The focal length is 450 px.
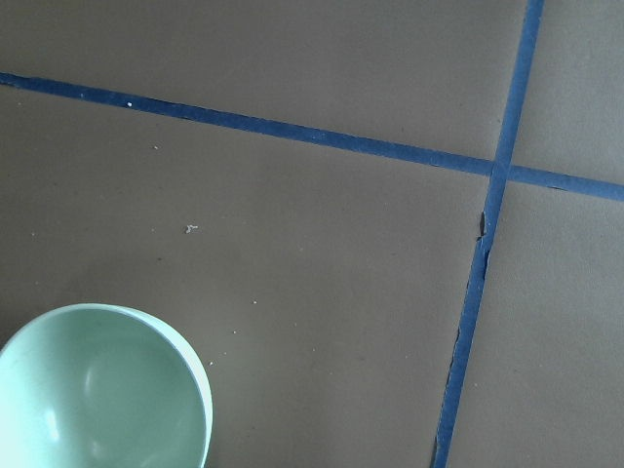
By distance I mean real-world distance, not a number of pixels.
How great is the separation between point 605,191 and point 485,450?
0.185 m

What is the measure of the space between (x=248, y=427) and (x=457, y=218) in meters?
0.199

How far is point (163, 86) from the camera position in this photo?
309 millimetres

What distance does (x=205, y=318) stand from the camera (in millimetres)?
309

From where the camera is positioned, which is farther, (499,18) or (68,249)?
(68,249)

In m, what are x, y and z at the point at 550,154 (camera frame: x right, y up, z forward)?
(0.152, 0.050, 0.289)

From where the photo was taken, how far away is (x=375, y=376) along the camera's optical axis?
0.299 meters

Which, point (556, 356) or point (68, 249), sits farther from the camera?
point (68, 249)

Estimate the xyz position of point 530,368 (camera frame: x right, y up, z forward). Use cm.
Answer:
(14.1, -8.8, 29.1)

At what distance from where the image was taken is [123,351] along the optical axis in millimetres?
304

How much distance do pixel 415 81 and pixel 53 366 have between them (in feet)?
0.982

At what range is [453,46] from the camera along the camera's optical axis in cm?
29.3

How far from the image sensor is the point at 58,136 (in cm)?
31.5

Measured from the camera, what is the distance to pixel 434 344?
29.6 cm

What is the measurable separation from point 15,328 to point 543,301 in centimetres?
36.4

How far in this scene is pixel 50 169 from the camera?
0.316 metres

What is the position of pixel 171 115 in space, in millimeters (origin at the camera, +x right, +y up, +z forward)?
(-97, 80, 308)

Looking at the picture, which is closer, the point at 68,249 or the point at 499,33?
the point at 499,33

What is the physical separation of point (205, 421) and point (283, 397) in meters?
0.065

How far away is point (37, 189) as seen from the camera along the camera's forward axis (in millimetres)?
317

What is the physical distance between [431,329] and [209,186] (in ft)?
0.579
